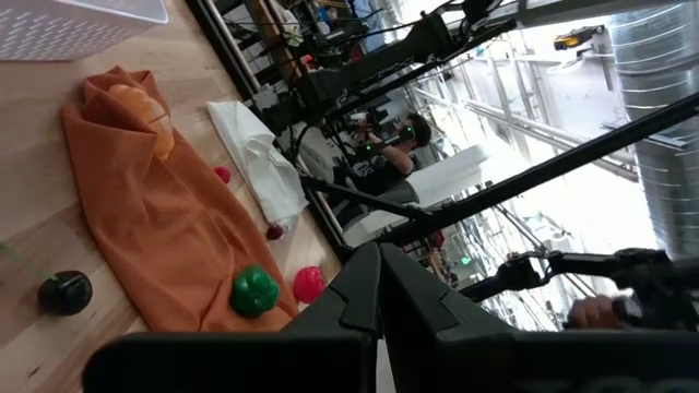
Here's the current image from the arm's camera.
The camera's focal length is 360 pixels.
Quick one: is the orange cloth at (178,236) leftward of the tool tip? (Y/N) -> Y
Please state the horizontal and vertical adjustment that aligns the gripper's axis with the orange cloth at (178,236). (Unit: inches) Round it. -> 7 inches left, then 3 inches down
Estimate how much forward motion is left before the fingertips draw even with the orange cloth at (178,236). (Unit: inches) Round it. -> About 8 inches
